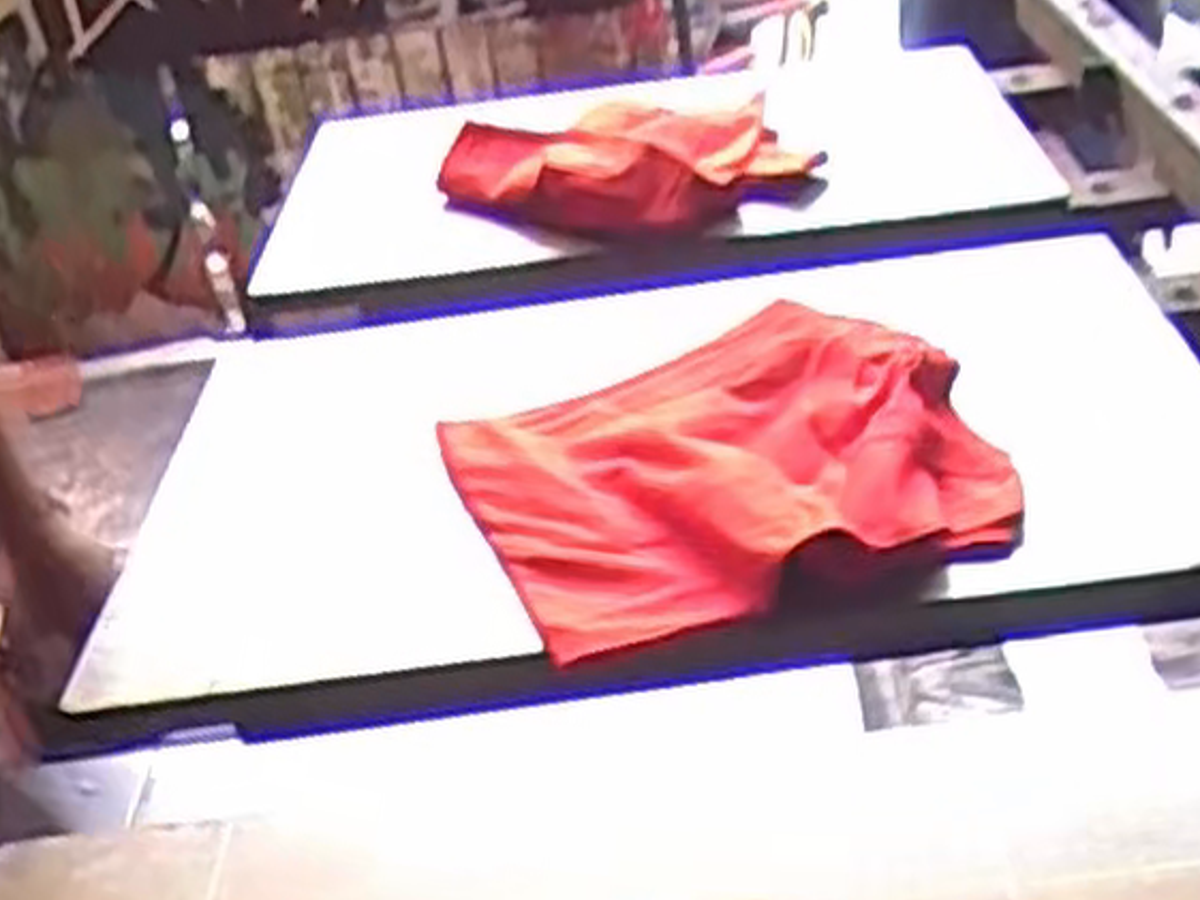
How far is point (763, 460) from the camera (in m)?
0.837
